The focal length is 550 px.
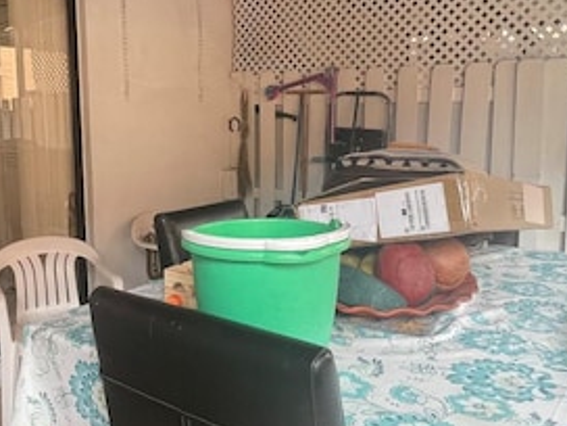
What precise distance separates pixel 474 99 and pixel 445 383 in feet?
8.69

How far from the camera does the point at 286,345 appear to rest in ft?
2.30

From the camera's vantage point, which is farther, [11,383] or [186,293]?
[11,383]

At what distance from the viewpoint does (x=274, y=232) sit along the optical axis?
45.0 inches

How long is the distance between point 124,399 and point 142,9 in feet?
9.68

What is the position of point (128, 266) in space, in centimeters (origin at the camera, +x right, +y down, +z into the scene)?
(-101, 33, 343)

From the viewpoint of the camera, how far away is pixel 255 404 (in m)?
0.74

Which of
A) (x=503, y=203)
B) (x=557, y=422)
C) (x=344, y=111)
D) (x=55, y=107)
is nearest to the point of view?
(x=557, y=422)

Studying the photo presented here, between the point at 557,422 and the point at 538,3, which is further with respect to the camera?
the point at 538,3

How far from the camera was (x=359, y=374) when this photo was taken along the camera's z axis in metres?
1.04

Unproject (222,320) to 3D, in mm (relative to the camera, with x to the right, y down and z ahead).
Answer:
(-90, 147, 761)

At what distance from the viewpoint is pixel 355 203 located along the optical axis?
4.46 feet

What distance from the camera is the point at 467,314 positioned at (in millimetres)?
1373

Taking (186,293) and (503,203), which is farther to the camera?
(503,203)

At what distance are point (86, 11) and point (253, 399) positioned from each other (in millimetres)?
2833

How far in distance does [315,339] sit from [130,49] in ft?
9.01

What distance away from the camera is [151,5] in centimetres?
337

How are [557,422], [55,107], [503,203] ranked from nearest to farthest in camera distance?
[557,422], [503,203], [55,107]

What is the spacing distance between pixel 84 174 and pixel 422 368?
255cm

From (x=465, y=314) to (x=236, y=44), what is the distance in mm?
3230

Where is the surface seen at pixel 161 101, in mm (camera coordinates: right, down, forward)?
(-825, -744, 3528)

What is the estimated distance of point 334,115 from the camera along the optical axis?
3.75 m

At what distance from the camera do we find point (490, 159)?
3355 mm
